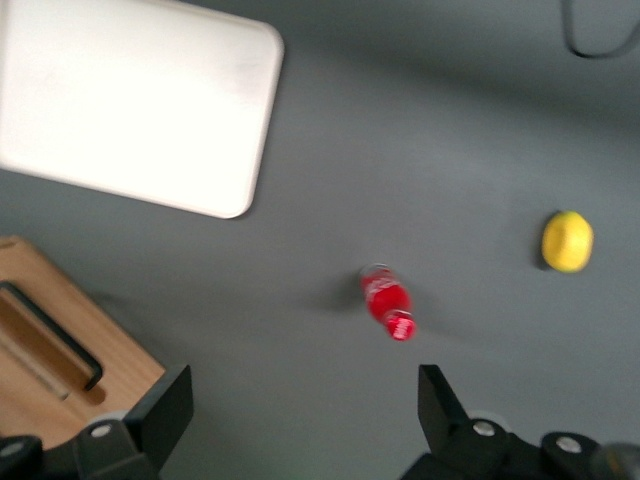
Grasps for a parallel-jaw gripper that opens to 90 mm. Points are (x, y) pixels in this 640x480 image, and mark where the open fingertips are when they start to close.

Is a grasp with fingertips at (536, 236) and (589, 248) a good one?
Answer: Yes

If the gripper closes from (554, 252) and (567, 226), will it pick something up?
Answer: No

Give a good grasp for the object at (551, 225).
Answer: [[546, 267], [574, 210]]

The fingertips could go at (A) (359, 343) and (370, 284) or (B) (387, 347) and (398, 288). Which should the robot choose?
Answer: B

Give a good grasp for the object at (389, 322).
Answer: [[372, 322], [417, 311]]

